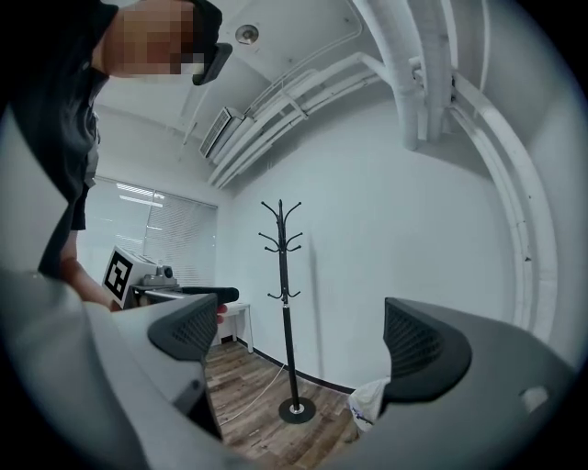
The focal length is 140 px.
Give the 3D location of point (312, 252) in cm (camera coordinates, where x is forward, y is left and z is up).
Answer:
(127.3, -15.9, -19.4)

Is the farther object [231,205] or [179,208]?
[231,205]

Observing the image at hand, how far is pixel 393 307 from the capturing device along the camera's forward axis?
0.217 feet

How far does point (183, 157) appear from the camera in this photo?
199.7 centimetres

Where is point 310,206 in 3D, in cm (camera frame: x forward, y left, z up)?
(136.9, -15.3, 26.1)

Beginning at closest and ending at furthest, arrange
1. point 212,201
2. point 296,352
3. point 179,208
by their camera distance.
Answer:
point 296,352 < point 179,208 < point 212,201

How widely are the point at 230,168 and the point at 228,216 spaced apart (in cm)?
91.6

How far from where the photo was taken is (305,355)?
3.659 feet

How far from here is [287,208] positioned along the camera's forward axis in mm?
1595

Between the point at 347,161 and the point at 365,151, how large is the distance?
7.02 inches

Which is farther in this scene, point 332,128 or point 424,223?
point 332,128

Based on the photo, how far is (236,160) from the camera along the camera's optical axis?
190.6 centimetres

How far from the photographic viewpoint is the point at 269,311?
153.7cm

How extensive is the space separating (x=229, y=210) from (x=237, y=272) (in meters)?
1.209

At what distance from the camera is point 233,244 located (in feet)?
7.860

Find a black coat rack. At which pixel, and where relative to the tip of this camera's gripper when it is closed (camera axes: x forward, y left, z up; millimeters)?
[286, 304], offset (779, 58, -443)

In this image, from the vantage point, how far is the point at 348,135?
1180 mm

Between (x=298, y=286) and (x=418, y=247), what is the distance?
107.3 cm
